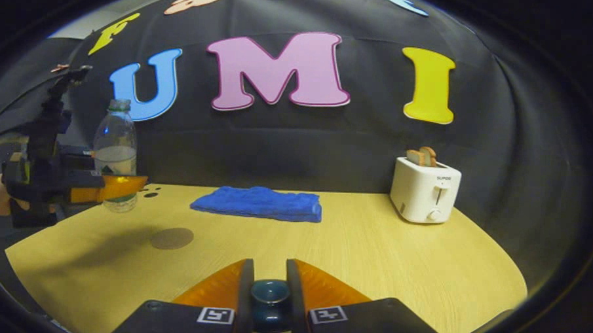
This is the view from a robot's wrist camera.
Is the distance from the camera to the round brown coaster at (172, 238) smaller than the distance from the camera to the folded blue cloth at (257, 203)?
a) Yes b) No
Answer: a)
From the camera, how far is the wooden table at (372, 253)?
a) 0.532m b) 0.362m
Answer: b)
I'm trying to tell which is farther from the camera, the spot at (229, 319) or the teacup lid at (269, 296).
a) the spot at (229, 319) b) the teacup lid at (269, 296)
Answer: b)
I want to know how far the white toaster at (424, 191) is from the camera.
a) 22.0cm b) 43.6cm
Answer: b)
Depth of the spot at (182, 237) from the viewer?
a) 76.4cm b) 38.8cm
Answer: b)
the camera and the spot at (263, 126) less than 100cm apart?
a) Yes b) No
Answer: a)
